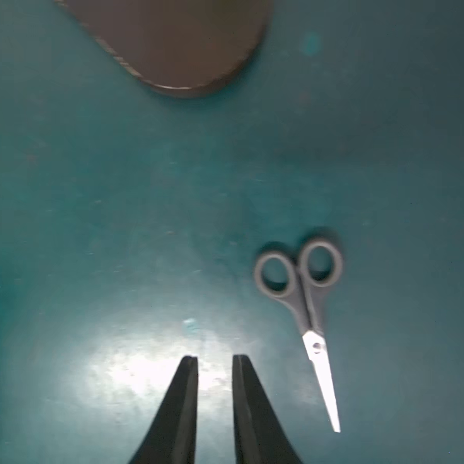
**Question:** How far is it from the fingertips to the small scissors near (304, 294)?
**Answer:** 125 mm

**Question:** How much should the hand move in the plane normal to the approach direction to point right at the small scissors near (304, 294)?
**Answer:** right 76 mm; down 39 mm

